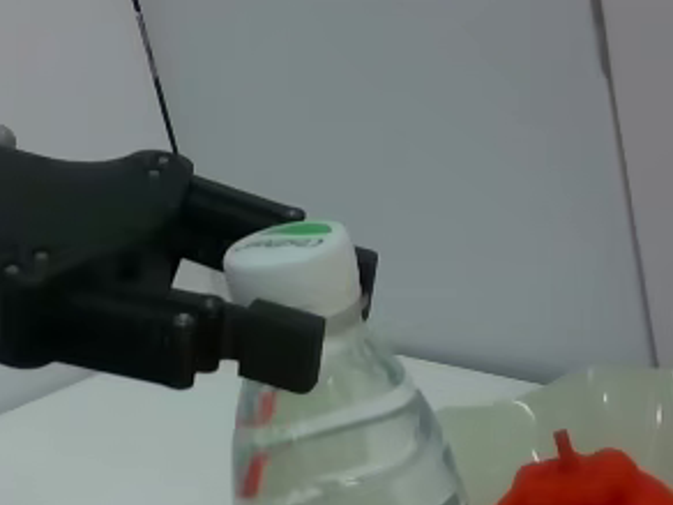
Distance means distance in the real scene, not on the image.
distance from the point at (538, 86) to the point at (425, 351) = 8.2 in
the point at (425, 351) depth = 33.6 in
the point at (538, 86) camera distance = 27.9 in
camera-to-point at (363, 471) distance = 14.3 in
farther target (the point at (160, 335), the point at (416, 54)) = the point at (416, 54)
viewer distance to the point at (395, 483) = 14.4 in
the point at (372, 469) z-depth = 14.3 in
